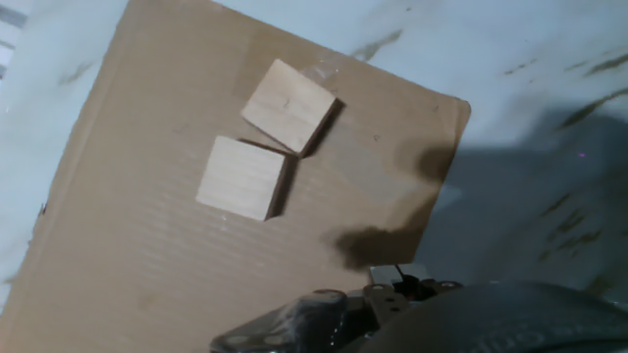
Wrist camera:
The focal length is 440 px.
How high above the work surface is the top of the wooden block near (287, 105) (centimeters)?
The top of the wooden block near (287, 105) is 5.5 centimetres above the work surface.
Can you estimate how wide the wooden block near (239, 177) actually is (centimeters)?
Side to side, the width of the wooden block near (239, 177) is about 4.9 centimetres.
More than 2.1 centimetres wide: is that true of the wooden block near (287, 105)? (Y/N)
Y.
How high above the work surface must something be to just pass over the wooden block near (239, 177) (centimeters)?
Measured up from the work surface, the highest point of the wooden block near (239, 177) is at 5.5 centimetres.
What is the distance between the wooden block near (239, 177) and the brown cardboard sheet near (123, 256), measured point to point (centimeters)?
Between the wooden block near (239, 177) and the brown cardboard sheet near (123, 256), the distance is 12.9 centimetres.
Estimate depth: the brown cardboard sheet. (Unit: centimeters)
Looking through the camera, the brown cardboard sheet is about 35.5 centimetres away.
